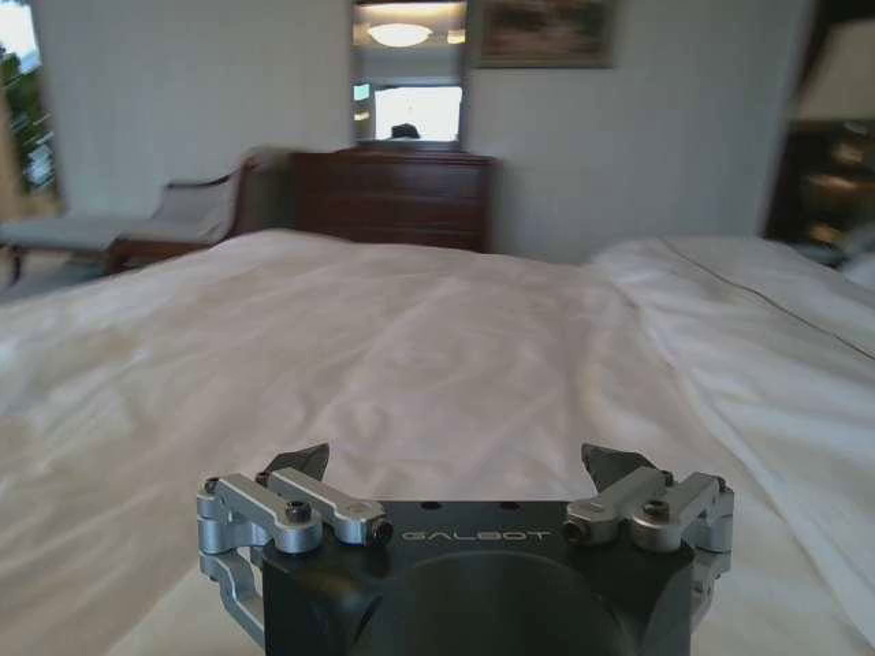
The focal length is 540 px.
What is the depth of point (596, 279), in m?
1.227
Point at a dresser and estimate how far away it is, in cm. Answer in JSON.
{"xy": [375, 197], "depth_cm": 303.7}
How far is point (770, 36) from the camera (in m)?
2.844
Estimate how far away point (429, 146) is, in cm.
335.1
